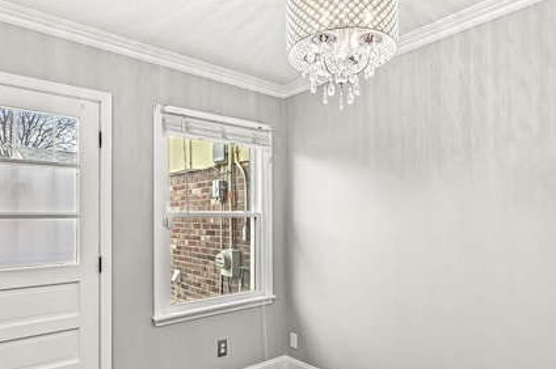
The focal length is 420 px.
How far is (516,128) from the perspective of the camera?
2.20 m

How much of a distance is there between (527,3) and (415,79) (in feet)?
2.23

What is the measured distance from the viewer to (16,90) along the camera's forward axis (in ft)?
7.61

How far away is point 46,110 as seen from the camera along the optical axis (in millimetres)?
2410

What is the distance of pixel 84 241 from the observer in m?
2.49

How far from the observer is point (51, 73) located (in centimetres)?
246

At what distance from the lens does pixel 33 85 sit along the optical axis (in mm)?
2366

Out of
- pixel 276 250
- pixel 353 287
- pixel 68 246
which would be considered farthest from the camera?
pixel 276 250

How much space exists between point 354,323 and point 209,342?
106 cm

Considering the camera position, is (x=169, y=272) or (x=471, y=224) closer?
(x=471, y=224)

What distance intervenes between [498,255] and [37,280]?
8.21ft

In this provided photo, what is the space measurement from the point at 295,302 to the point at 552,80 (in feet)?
7.62

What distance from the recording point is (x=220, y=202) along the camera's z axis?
129 inches

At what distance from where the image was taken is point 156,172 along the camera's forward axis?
2837 millimetres

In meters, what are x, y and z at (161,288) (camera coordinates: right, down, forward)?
(-0.78, 0.70, 2.80)

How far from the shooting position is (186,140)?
3.09 meters

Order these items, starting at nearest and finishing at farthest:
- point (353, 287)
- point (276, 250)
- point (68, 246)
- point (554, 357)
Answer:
point (554, 357) → point (68, 246) → point (353, 287) → point (276, 250)

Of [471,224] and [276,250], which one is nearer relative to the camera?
[471,224]

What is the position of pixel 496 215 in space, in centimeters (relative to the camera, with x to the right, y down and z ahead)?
(116, 17, 225)

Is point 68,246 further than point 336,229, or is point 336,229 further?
point 336,229

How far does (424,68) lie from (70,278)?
8.02ft

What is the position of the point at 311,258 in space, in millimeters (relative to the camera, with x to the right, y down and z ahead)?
(262, 587, 3311)

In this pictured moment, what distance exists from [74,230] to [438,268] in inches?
84.8
